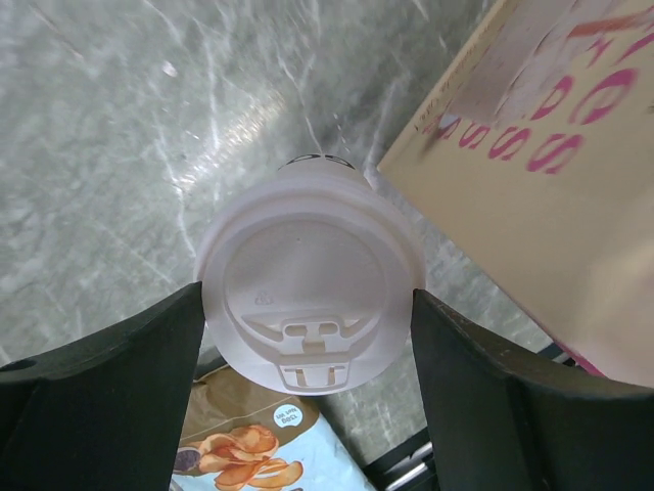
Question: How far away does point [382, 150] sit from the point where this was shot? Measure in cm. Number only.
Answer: 34.2

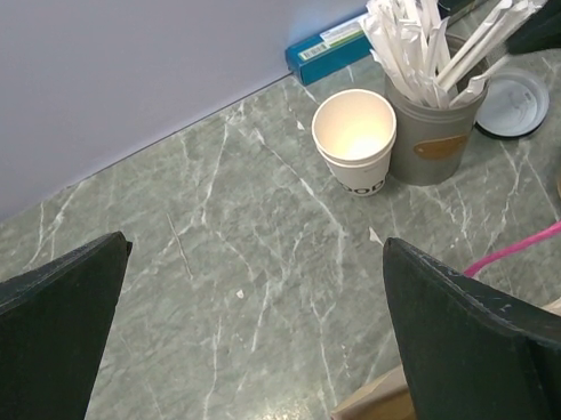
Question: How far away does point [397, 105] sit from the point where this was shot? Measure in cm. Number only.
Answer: 46.5

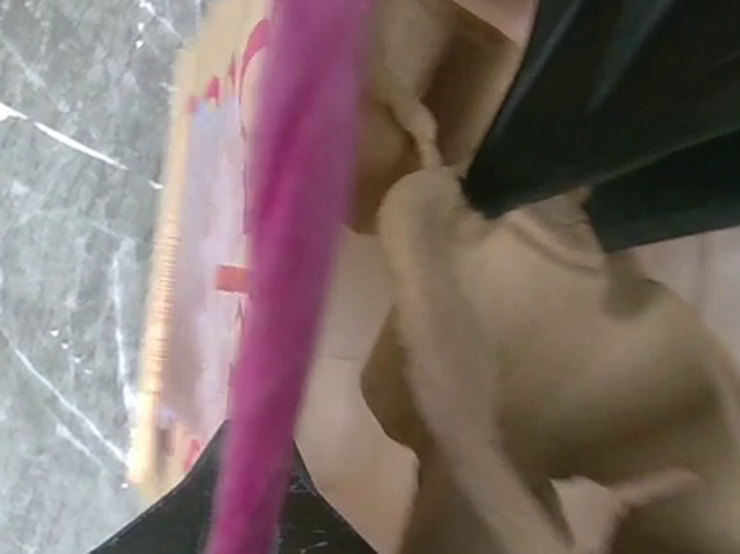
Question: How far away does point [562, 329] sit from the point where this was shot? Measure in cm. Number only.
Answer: 18.2

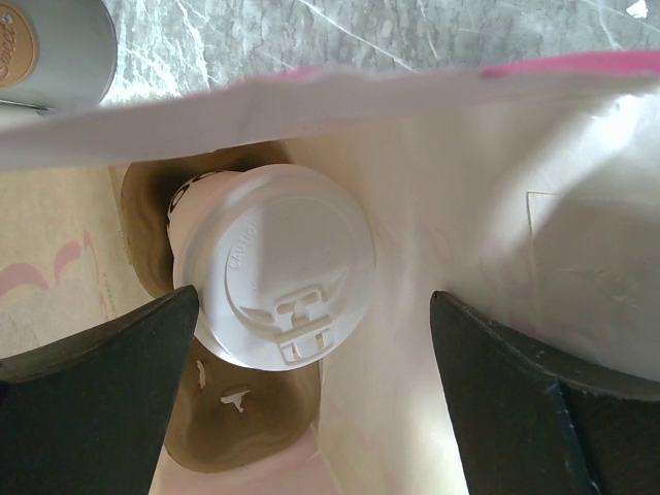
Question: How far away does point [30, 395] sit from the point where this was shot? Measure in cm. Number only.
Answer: 6.7

